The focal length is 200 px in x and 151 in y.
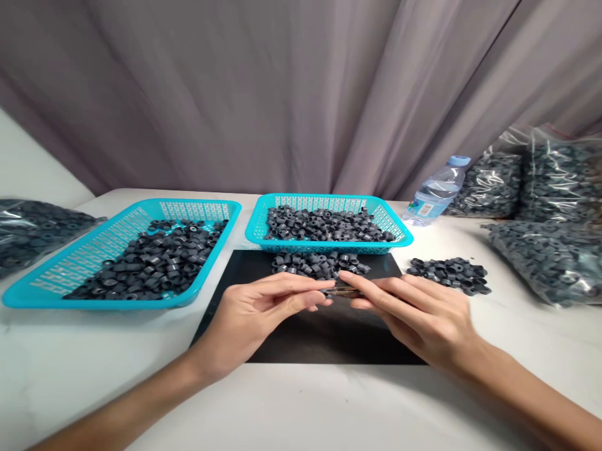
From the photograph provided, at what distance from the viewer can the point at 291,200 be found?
1.508ft

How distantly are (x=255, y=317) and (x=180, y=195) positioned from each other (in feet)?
1.743

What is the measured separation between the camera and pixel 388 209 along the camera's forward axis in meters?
0.416

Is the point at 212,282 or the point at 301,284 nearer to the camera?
the point at 301,284

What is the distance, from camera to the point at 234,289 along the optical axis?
0.182 m

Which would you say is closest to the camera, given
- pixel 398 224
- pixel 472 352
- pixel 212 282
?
pixel 472 352

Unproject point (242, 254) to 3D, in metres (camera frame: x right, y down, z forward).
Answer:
(-0.104, 0.069, 0.358)

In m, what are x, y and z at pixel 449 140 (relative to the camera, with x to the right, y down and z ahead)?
(0.317, -0.240, 0.424)

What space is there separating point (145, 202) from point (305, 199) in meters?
0.325

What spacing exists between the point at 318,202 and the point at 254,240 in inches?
8.06

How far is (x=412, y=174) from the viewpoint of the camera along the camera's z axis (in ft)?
1.642

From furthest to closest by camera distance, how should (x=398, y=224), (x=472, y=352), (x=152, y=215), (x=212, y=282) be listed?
(x=152, y=215)
(x=398, y=224)
(x=212, y=282)
(x=472, y=352)

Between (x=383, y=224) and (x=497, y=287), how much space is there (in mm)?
223

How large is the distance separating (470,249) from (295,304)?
411 mm

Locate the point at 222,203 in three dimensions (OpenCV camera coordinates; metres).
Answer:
(-0.163, -0.062, 0.418)

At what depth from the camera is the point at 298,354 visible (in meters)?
0.227

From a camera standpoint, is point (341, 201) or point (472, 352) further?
point (341, 201)

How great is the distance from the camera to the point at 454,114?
0.381 meters

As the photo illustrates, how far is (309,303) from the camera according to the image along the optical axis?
18.9cm

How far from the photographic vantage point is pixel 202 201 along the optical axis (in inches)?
16.43

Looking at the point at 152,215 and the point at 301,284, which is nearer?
the point at 301,284

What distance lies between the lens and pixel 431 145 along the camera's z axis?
435 mm

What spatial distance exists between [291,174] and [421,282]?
17.01 inches
